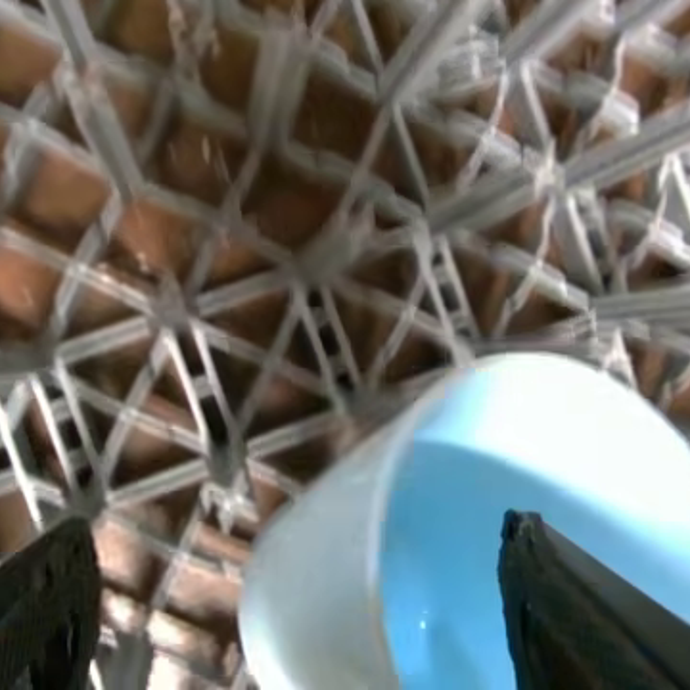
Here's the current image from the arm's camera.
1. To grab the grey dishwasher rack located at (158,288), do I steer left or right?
left
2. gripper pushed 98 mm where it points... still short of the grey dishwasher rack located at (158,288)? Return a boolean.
true
